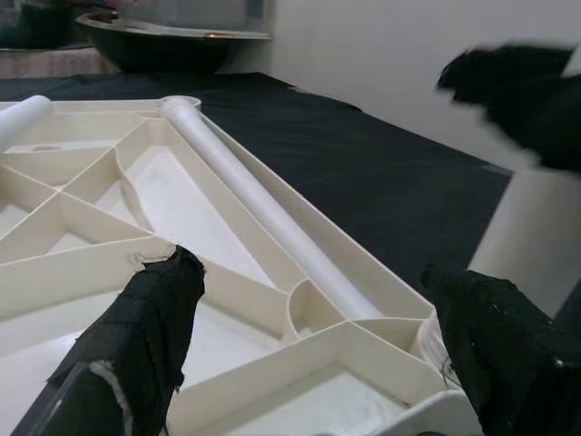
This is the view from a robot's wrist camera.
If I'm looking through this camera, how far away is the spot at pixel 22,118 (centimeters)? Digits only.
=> 31.6
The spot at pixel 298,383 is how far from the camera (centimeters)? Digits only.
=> 17.7
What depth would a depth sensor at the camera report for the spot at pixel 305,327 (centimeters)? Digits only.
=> 21.0
